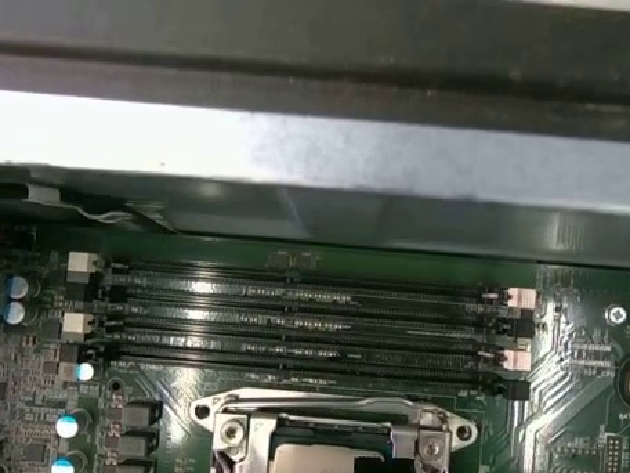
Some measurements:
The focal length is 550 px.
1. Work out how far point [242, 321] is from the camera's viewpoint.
196 mm
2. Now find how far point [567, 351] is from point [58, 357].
183 mm
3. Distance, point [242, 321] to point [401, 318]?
57 mm
